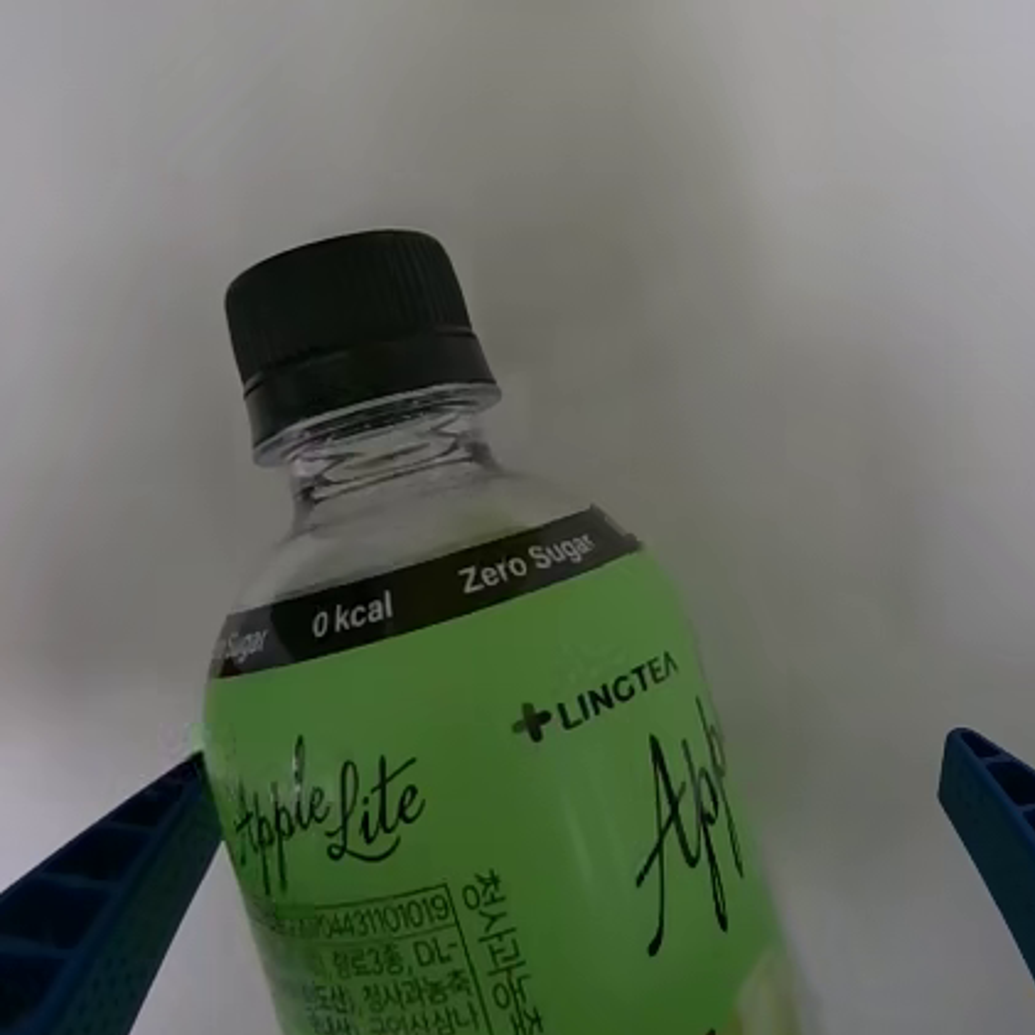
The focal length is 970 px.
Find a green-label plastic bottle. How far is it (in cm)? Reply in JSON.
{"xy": [517, 856], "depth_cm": 9.7}
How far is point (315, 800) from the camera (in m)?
0.10
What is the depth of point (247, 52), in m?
0.16
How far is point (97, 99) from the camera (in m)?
0.16
